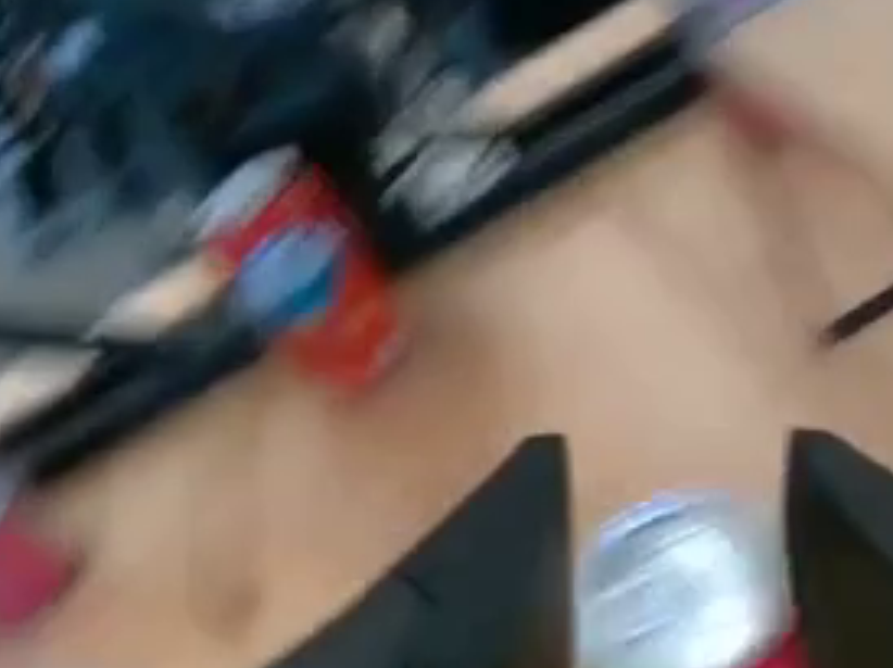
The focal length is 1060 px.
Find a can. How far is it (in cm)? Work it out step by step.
Pixel: (281, 229)
Opposite edges: (232, 177), (381, 376)
Apparent size = sqrt((381 - 232)^2 + (376 - 177)^2) = 249 px
Real size: about 12.7 cm
Distance from the camera = focal length * real size / apparent size = 1060 * 12.7 / 249 = 54.1 cm
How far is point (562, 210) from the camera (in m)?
0.633
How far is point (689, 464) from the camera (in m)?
0.435
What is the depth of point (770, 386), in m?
0.448
